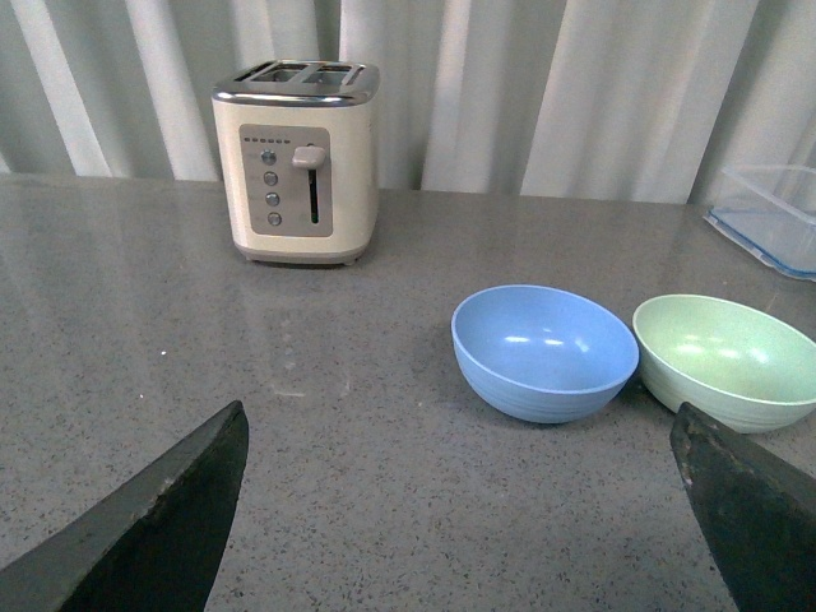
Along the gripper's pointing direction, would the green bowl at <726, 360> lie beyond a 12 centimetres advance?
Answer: Yes.
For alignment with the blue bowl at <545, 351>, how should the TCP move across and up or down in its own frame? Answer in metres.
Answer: right 0.103 and down 0.164
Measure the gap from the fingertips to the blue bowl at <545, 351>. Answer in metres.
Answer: 0.329
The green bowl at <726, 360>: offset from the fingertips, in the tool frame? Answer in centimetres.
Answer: right 25.2, down 17.0 and forward 26.0
